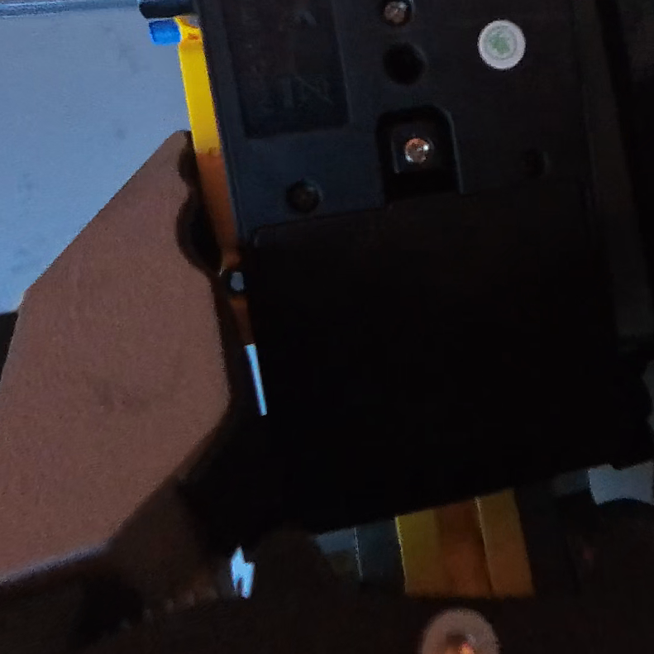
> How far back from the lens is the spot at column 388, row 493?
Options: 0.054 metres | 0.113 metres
0.113 metres
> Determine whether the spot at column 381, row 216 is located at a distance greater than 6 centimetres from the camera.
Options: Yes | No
Yes
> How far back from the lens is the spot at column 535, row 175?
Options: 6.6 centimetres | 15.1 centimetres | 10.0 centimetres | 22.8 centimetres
10.0 centimetres
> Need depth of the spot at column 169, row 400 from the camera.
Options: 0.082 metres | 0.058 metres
0.082 metres
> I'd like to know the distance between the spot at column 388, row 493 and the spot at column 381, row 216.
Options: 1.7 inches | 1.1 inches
1.7 inches
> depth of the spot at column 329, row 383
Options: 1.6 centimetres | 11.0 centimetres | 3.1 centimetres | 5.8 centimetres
11.0 centimetres
